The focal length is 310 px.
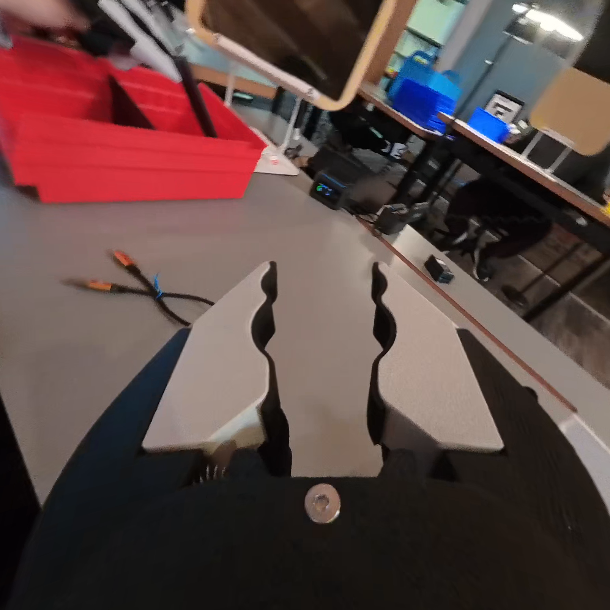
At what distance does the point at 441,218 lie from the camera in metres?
2.90

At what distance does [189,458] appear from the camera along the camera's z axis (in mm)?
64

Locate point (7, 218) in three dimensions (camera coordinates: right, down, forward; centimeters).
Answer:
(-30.2, -9.1, 33.3)

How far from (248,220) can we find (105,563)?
485 mm

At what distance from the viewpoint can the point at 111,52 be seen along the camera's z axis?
0.37 metres

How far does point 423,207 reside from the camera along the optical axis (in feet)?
2.04

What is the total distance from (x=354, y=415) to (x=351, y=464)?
0.05 m

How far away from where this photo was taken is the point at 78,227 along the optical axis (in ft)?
1.18

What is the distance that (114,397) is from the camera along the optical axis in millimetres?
258

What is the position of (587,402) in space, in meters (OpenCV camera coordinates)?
(0.497, 0.169, 0.509)

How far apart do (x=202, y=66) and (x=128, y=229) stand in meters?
0.62

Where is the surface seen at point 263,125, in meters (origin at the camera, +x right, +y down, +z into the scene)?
(-0.111, -0.504, 0.838)

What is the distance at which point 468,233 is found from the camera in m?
2.41

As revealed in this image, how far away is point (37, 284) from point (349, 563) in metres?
0.36

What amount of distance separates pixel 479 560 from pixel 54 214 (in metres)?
0.46

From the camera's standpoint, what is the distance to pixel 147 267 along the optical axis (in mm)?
356

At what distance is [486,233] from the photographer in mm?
2317

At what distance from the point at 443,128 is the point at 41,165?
2141 millimetres
